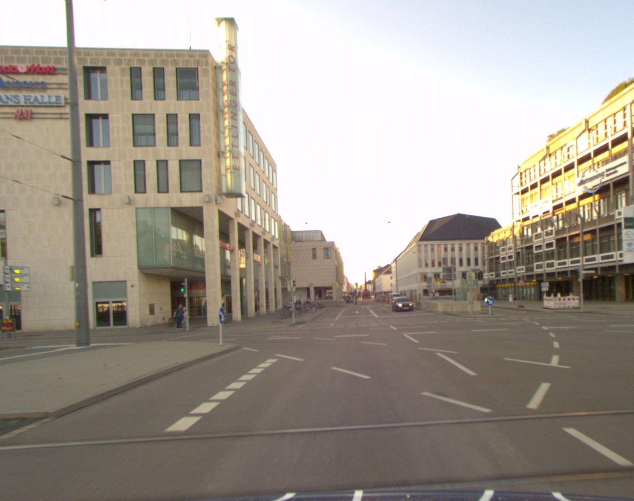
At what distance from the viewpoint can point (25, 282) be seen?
1110 inches

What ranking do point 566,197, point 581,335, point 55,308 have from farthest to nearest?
point 566,197 > point 55,308 > point 581,335

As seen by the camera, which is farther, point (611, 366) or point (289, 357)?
point (289, 357)

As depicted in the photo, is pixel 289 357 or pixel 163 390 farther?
pixel 289 357

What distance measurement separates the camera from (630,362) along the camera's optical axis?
7541 mm

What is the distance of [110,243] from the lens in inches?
1222

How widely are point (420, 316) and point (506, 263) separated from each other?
168 ft

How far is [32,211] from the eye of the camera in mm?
31473

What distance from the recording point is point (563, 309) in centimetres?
2969

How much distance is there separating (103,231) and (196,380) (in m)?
26.7

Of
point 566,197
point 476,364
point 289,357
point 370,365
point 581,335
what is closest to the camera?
point 476,364

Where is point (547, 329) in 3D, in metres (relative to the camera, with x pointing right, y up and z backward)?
(9.78, -3.31, -14.96)

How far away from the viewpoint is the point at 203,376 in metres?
8.53

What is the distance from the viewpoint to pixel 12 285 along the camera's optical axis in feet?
89.4

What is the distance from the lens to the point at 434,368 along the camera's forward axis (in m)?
8.12

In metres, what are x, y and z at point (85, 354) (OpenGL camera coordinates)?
(-7.84, -3.68, -13.92)

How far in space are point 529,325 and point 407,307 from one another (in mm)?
20598

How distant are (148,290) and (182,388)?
26723mm

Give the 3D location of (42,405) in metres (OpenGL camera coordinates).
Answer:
(-4.23, -2.46, -6.28)

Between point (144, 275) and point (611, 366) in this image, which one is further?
point (144, 275)

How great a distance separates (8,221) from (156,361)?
27.9 meters

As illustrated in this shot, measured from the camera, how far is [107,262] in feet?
101

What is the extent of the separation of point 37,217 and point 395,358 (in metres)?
31.5
